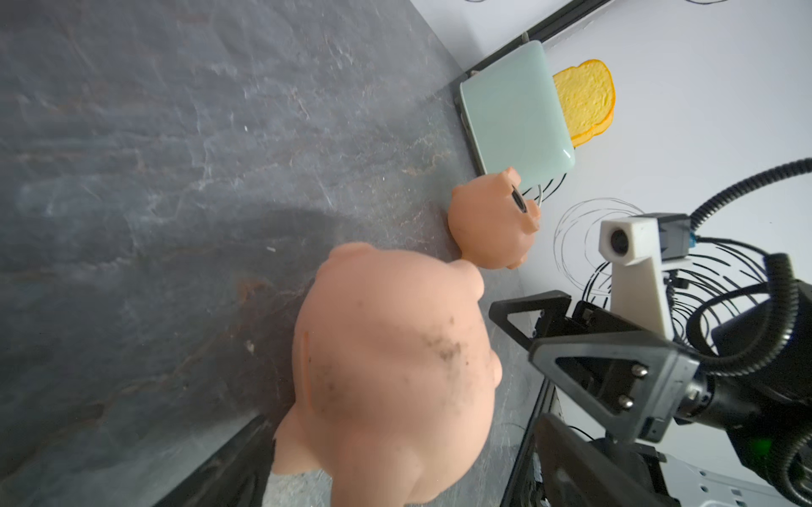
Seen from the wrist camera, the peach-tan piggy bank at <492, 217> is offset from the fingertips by 10.3 centimeters right.
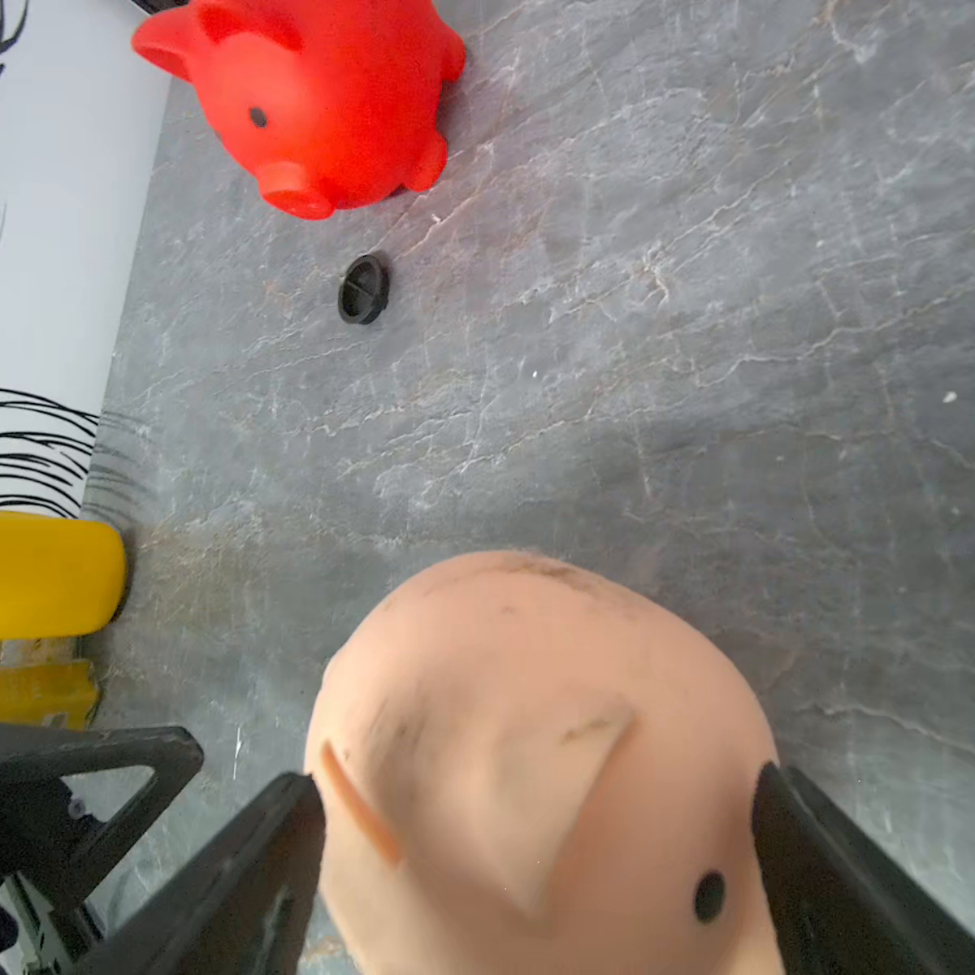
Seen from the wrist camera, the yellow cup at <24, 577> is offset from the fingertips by 34.9 centimeters left.
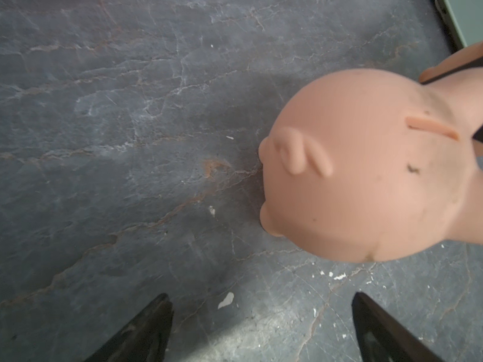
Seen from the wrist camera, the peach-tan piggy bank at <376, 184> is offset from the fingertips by 4.4 centimeters right.
